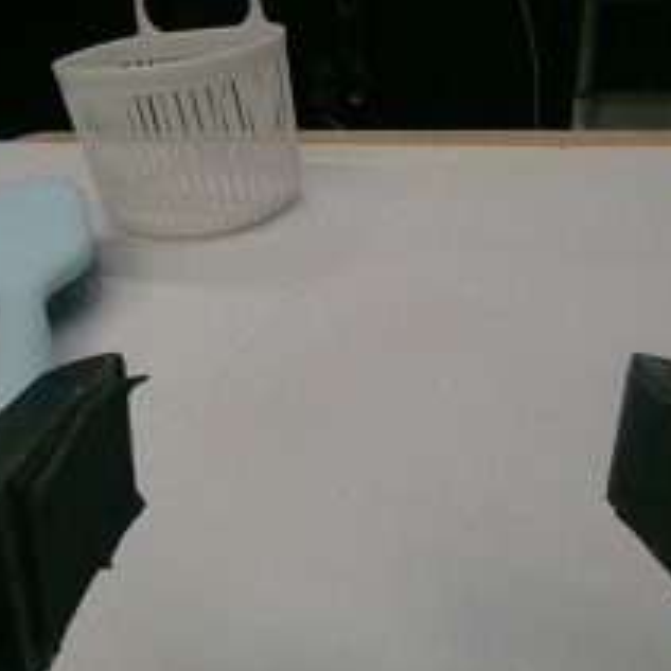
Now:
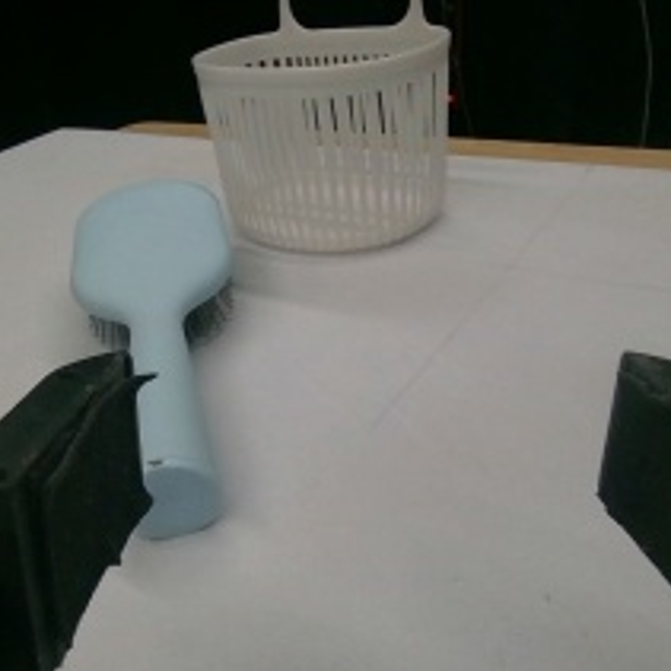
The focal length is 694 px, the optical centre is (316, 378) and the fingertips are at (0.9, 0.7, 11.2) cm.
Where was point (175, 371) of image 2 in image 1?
[34, 346]
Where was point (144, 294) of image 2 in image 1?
[9, 279]
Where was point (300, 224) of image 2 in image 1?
[167, 213]
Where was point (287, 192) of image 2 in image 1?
[159, 186]
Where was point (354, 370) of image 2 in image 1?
[206, 334]
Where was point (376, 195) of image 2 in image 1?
[239, 183]
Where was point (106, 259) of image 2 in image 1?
out of view
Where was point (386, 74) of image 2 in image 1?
[230, 67]
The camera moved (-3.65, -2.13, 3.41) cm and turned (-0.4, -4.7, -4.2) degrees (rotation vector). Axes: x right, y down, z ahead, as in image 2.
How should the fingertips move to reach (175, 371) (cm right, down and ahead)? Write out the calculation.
Match in image 1: (34, 346)
Lens distortion: small
With the camera's turn undone = (34, 346) rotated by (0.4, 4.7, 4.2) degrees = (101, 324)
Shift in x = 101 - 175 = -74 px
Pixels from centre = 101 - 316 = -215 px
Depth = (focal length * move right - pixels from centre * move ahead) / shift = (694 * (-3.65) - (-215) * 3.41) / (-74) = (-2533.1 - (-733.15)) / (-74) = -1799.95 / (-74) = 24.3 cm
Right of the camera = (x - centre x) * depth / focal length = (175 - 316) * 24.3 / 694 = -4.9 cm
Down from the camera = (y - centre y) * depth / focal length = (371 - 378) * 24.3 / 694 = -0.2 cm
Offset = (right, down, depth) - fingertips = (-4.9, -0.2, 24.3) - (0.9, 0.7, 11.2) = (-5.8, -0.9, 13.1) cm
If I closed now, would that point be between the fingertips? no
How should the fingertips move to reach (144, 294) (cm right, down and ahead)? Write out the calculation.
Match in image 1: (9, 279)
Lens distortion: small
With the camera's turn undone = (9, 279) rotated by (0.4, 4.7, 4.2) degrees = (82, 258)
Shift in x = 82 - 144 = -62 px
Pixels from centre = 82 - 316 = -234 px
Depth = (focal length * move right - pixels from centre * move ahead) / shift = (694 * (-3.65) - (-234) * 3.41) / (-62) = (-2533.1 - (-797.94)) / (-62) = -1735.16 / (-62) = 28.0 cm
Right of the camera = (x - centre x) * depth / focal length = (144 - 316) * 28.0 / 694 = -6.9 cm
Down from the camera = (y - centre y) * depth / focal length = (294 - 378) * 28.0 / 694 = -3.4 cm
Offset = (right, down, depth) - fingertips = (-6.9, -3.4, 28.0) - (0.9, 0.7, 11.2) = (-7.8, -4.1, 16.8) cm
If I closed now, would that point be between the fingertips? no
